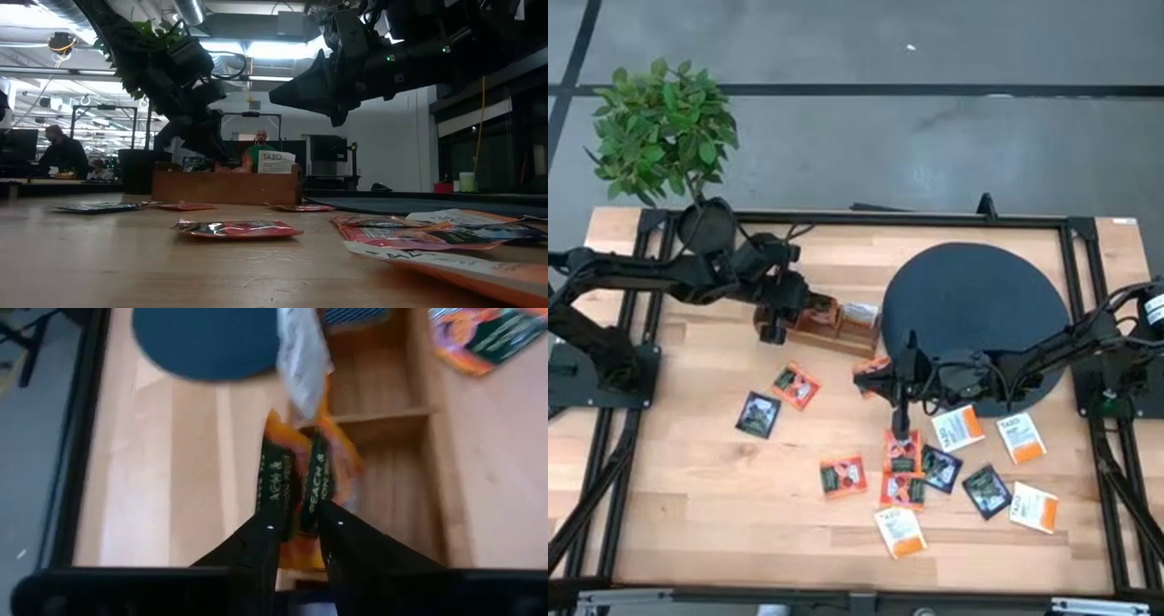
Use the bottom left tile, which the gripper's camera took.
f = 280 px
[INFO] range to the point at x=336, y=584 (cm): 8.4
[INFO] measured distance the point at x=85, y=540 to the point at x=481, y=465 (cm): 30.5
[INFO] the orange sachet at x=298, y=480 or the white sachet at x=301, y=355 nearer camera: orange sachet
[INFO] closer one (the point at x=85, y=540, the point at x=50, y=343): point at x=85, y=540
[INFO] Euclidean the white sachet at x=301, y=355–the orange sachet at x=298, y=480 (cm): 7.0
